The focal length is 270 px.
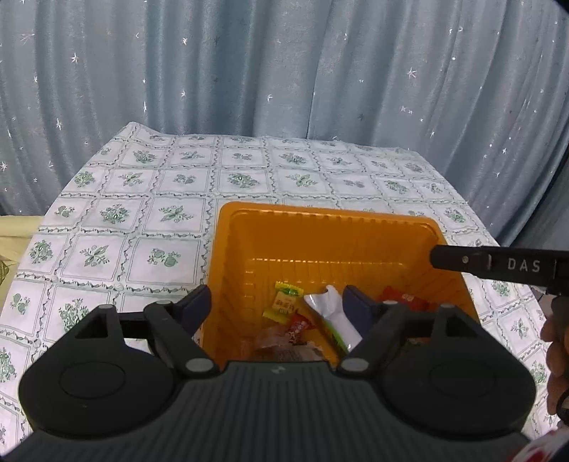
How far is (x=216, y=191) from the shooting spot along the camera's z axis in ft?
1.338

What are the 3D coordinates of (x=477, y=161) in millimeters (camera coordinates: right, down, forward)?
(685, -217, 700)

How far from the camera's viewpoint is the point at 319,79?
53.0 cm

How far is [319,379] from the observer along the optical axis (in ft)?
0.181

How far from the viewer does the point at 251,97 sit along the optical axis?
1.852 ft

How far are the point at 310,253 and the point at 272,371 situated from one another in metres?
0.261

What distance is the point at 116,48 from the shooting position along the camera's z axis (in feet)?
1.334

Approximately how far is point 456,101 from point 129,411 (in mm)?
943

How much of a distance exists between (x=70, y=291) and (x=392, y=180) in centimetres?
57.7

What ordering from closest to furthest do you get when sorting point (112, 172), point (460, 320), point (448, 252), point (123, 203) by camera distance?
point (460, 320) → point (448, 252) → point (123, 203) → point (112, 172)

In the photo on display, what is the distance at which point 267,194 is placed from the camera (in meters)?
0.419

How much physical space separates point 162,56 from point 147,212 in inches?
14.70

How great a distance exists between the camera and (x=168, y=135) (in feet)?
1.799

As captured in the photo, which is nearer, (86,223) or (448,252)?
(448,252)

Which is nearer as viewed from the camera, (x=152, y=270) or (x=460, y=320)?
(x=460, y=320)

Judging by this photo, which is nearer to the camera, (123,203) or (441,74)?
(123,203)

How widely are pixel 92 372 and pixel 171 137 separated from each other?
578mm

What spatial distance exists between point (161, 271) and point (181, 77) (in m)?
0.448

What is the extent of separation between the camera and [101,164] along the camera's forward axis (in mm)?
417

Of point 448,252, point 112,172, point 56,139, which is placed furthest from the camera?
point 56,139

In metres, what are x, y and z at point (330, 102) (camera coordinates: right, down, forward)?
(0.128, -0.294, 0.583)

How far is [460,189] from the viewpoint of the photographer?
79.4 centimetres

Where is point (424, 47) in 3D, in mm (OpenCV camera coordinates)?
(358, -433, 467)
